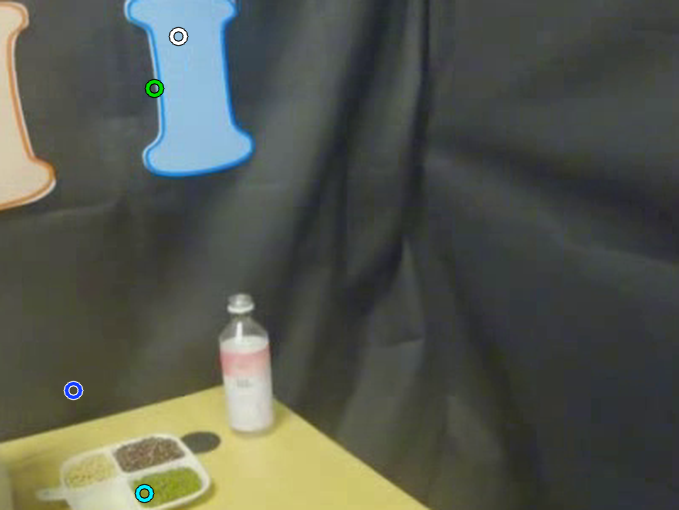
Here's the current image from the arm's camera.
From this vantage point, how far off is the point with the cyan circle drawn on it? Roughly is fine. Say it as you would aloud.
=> four hundred seventy-six millimetres
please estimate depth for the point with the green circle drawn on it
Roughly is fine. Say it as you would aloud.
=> six hundred twenty-eight millimetres
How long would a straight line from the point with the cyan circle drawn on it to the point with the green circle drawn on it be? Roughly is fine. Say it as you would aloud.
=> five hundred thirty-nine millimetres
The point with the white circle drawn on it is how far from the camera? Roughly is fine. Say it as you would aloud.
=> six hundred thirty millimetres
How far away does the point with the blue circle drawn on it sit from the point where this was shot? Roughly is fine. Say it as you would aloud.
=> six hundred twenty-five millimetres
